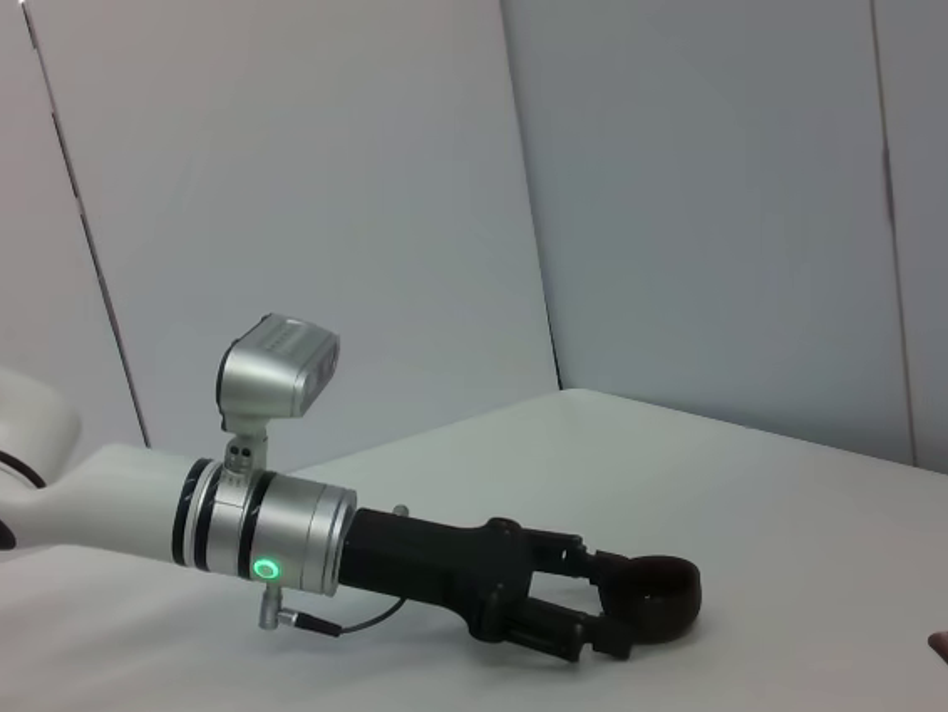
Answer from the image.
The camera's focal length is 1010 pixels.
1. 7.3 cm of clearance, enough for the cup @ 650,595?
yep
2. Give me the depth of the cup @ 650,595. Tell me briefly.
The range from the camera to the cup @ 650,595 is 20 in.
